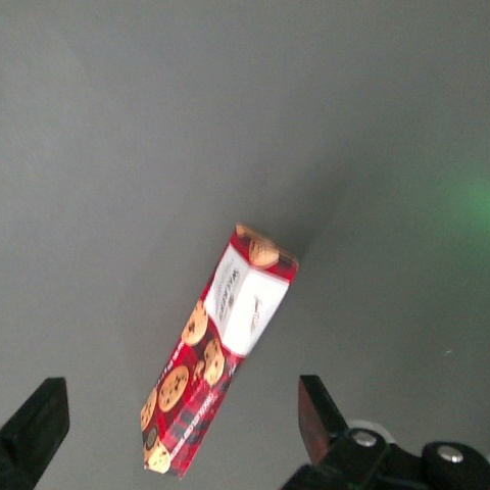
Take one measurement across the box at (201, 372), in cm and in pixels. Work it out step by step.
Physical size ≈ 23.6 cm
Opposite edges: (152, 468), (270, 242)
Apparent size = √((270 − 152)² + (468 − 242)²) = 255 px
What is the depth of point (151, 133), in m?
0.38
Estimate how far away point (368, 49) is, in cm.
38.6
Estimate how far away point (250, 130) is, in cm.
39.1
